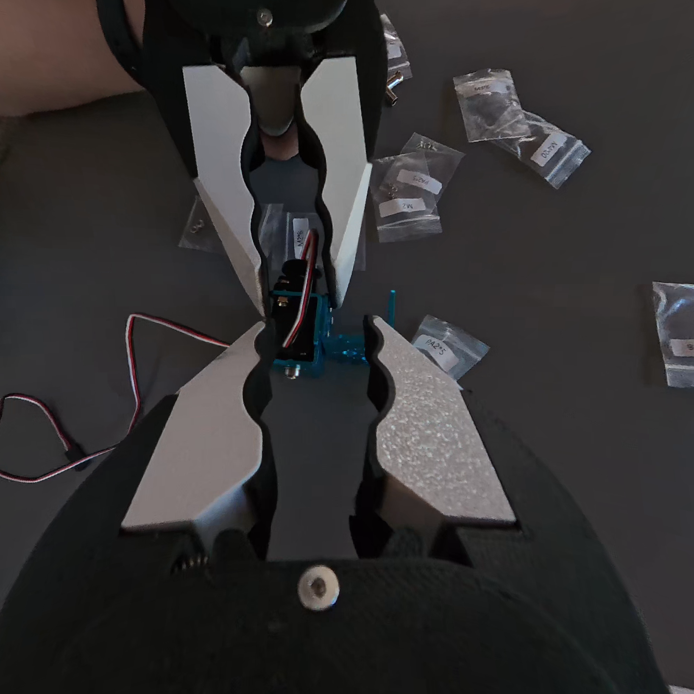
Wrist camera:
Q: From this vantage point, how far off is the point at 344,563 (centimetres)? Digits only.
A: 5.3
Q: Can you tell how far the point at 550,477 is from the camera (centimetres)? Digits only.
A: 7.4
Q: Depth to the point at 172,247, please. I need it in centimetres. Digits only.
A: 22.4
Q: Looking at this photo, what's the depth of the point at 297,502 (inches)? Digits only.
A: 7.4
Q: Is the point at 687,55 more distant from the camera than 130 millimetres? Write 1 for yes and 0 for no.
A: 1
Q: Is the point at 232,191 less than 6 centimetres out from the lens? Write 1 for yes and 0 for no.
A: 0
